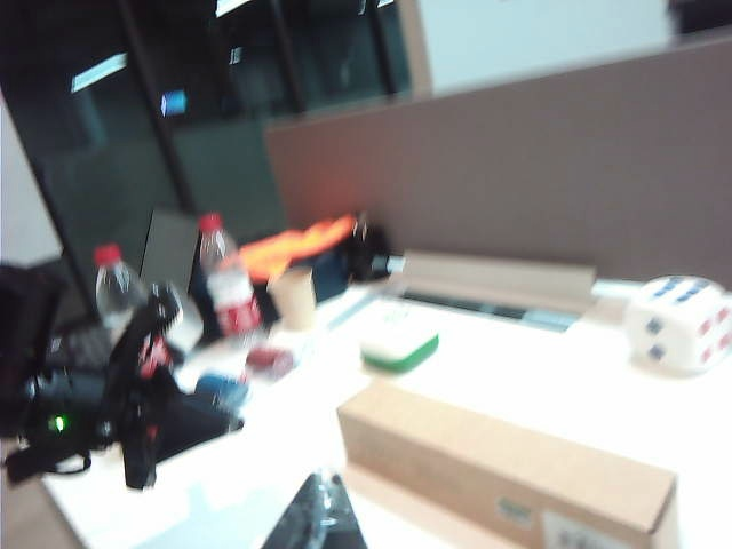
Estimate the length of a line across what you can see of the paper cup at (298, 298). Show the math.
True size ≈ 6.4 cm
Edge pixels: (275, 301), (313, 297)
Apparent size = sqrt((313 - 275)^2 + (301 - 297)^2) = 38 px
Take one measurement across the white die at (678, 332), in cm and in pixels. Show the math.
True size ≈ 10.8 cm
Edge pixels: (678, 277), (678, 370)
Apparent size = 370 - 277 = 93 px
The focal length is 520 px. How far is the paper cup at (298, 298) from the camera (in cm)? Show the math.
Depth = focal length * true size / apparent size = 520 * 6.4 / 38 = 87.6 cm
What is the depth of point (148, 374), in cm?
40.7
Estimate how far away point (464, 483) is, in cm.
41.9
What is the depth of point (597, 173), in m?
0.70
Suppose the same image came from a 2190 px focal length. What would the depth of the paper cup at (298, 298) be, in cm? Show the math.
Depth = focal length * true size / apparent size = 2190 * 6.4 / 38 = 368.8 cm
